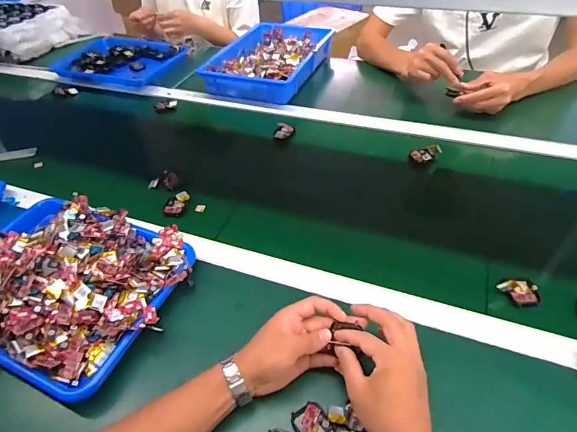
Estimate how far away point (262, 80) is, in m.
1.033
